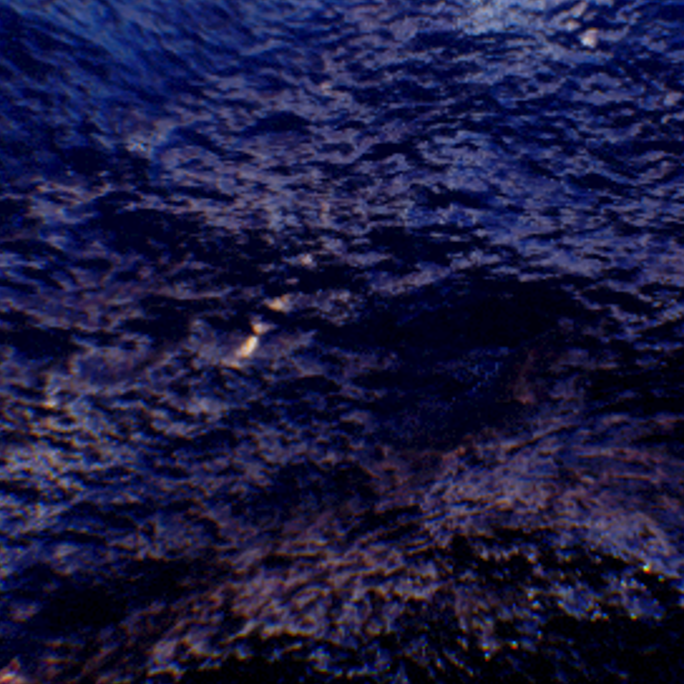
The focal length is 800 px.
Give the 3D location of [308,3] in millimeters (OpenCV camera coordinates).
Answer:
(-143, -1447, 3275)

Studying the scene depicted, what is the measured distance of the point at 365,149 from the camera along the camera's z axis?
2836 mm

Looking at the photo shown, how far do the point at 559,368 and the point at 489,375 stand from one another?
20cm

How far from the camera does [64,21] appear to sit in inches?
118

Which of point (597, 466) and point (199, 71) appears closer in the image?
point (597, 466)

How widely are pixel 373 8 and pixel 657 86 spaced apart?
4.10 feet

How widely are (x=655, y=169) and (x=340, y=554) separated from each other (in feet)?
5.13

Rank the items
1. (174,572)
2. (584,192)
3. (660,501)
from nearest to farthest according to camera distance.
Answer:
(660,501)
(174,572)
(584,192)

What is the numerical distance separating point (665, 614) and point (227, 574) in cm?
101

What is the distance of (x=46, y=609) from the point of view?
2.18m

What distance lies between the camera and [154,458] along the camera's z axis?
235 cm

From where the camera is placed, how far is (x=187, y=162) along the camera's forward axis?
293 centimetres

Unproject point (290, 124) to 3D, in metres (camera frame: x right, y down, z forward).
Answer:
(-0.19, -0.84, 3.02)

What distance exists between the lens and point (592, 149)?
103 inches

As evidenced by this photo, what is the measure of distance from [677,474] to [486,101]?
5.01ft

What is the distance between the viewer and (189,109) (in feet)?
10.1

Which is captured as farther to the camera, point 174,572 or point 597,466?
point 174,572

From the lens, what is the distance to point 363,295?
2.46 meters

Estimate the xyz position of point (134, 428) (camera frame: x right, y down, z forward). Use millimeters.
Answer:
(-552, 211, 2409)

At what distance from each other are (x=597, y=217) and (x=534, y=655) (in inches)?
52.5

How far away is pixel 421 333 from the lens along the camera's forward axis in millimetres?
2350

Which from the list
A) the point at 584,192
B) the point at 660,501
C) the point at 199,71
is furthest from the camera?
the point at 199,71
